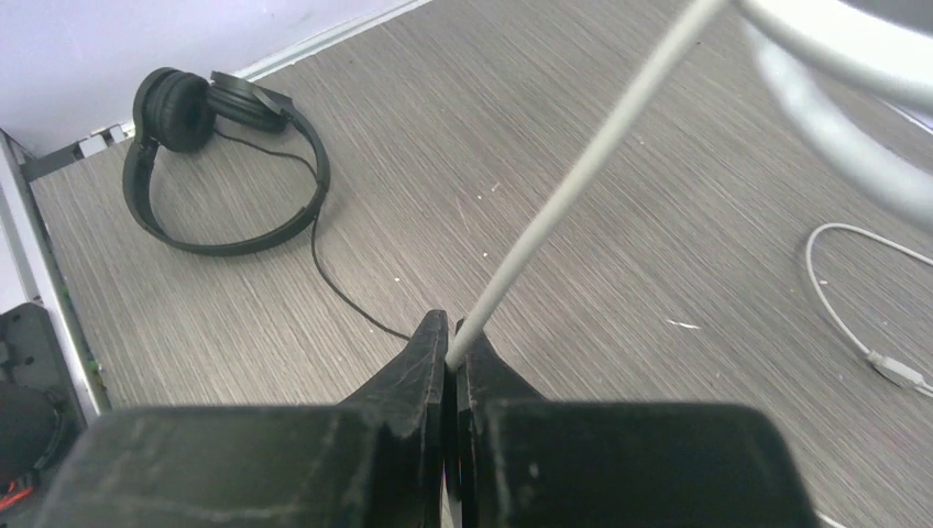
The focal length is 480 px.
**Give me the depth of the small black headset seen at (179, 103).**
15.1 inches.

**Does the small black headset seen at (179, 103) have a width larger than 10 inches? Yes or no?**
No.

